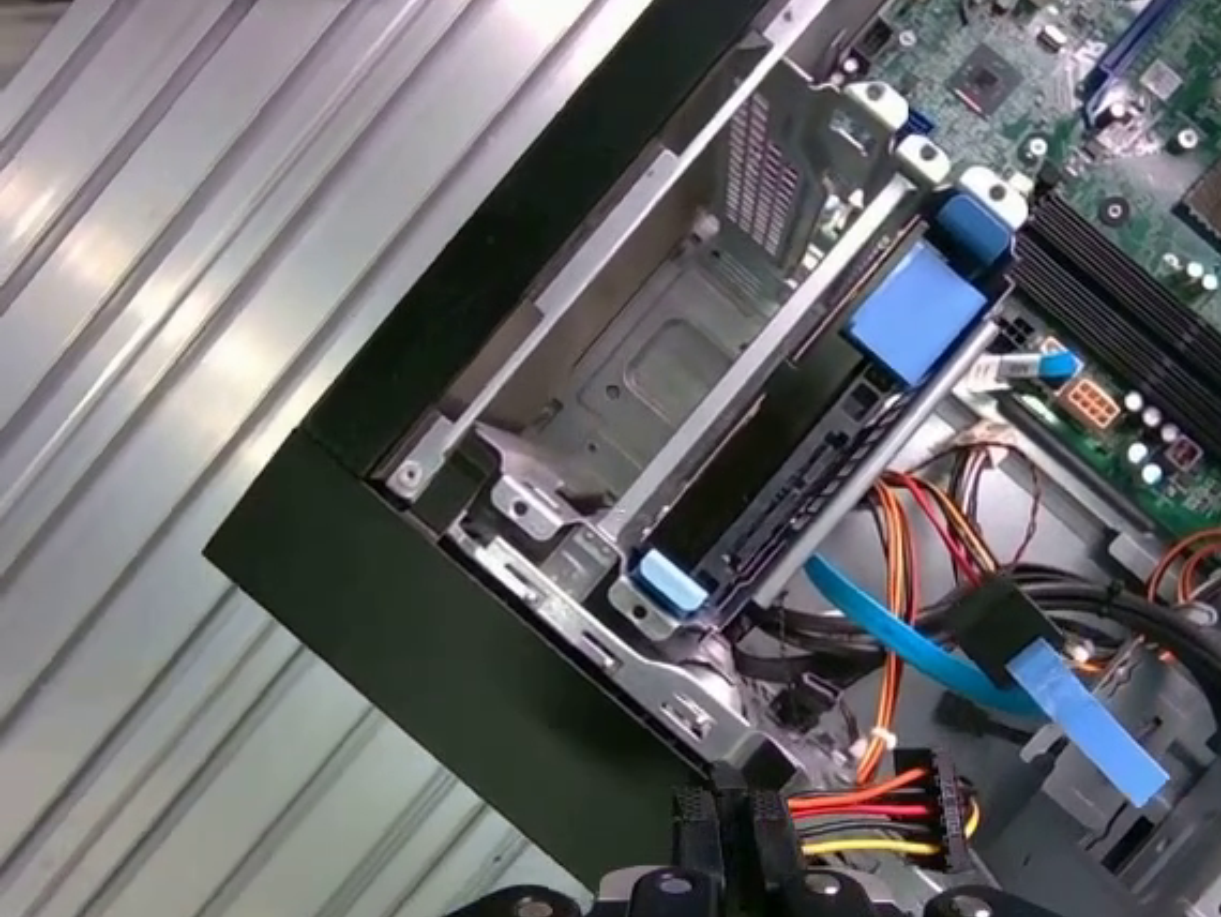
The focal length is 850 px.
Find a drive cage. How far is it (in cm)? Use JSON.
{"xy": [645, 384], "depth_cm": 34.5}
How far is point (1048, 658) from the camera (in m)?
0.135
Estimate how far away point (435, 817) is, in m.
0.355
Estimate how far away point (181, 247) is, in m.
0.355
